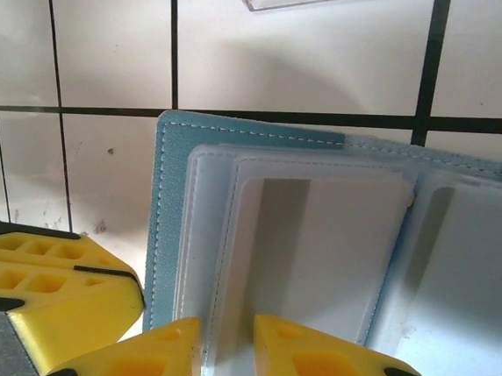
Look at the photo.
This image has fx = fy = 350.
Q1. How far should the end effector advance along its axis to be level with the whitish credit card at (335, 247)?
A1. approx. 0.7cm

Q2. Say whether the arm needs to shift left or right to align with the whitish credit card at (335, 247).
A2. right

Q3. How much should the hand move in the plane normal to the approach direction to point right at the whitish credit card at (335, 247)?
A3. right: 2.8cm, up: 2.3cm

